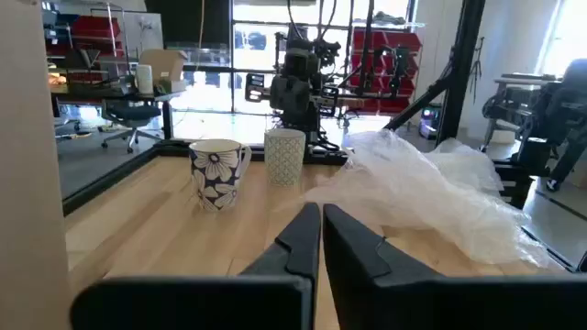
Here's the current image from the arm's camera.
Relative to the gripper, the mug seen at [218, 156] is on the left.
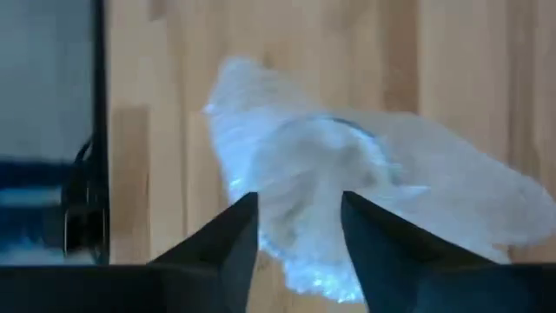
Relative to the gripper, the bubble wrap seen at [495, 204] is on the right.
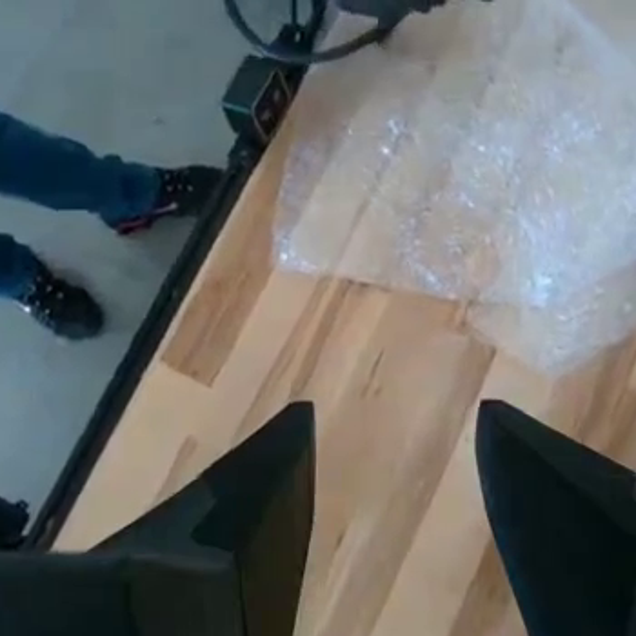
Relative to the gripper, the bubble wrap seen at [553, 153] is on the right.
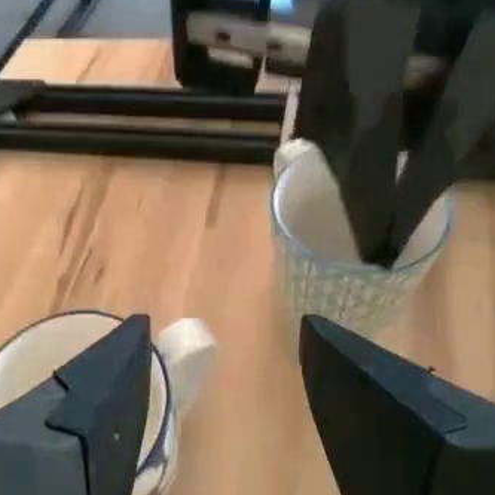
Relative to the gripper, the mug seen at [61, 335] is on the left.
